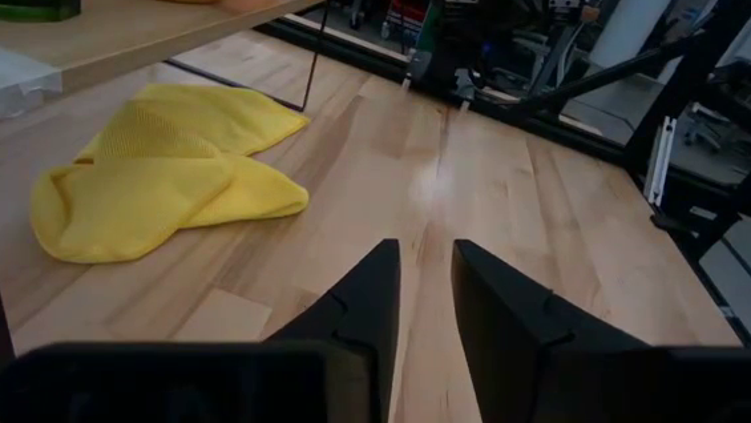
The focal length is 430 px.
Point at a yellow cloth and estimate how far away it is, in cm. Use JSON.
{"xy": [161, 177], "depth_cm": 29.7}
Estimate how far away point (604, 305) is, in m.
0.41
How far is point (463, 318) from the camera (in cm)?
9.7
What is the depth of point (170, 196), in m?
0.30
